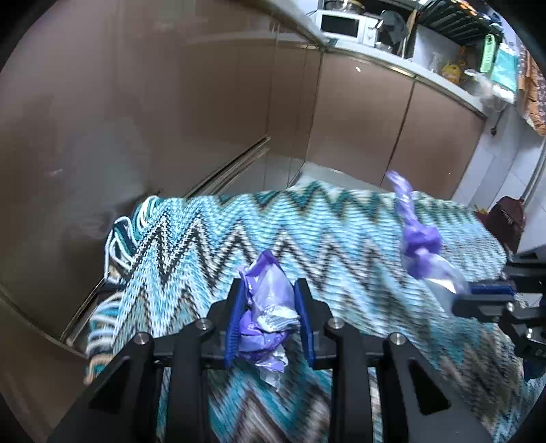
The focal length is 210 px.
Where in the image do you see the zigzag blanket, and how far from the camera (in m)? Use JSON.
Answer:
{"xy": [204, 245], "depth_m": 0.176}

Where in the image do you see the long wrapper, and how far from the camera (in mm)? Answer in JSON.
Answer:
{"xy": [418, 238], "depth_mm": 113}

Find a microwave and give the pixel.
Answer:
(341,22)

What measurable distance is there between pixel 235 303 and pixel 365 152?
1.096 metres

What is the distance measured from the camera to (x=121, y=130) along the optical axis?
14.6 cm

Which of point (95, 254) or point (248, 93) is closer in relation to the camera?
point (95, 254)

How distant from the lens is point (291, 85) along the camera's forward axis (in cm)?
51.0

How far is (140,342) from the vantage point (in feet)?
0.200

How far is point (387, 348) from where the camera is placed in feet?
0.203

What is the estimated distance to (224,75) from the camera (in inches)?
9.73

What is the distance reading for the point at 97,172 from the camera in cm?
13.9

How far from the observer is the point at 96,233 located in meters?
0.157

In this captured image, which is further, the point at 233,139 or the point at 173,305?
the point at 233,139

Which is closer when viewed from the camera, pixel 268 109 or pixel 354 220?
pixel 354 220

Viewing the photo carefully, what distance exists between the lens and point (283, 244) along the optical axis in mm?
187

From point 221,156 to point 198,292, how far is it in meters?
0.265

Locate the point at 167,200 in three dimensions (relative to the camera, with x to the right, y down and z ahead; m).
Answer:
(-0.113, -0.031, 0.210)

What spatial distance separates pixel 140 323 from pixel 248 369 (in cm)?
8.2

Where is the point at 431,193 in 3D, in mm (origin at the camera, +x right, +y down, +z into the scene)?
(911, -203, 915)

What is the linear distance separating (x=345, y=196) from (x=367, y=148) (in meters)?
0.885
